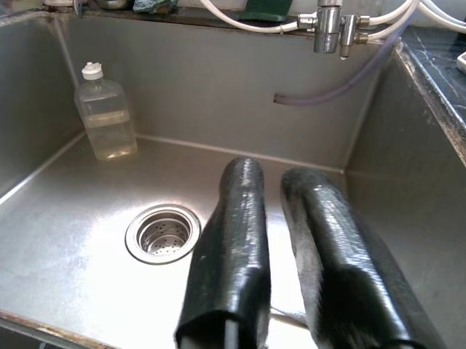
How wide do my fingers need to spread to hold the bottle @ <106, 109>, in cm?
~7.8 centimetres.
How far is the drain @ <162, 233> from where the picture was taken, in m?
~0.432 metres.
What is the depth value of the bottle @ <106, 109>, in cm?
~47.4 centimetres.
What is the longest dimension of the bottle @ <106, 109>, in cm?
~16.6 centimetres.
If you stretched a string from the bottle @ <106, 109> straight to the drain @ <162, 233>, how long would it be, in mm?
~221 millimetres.
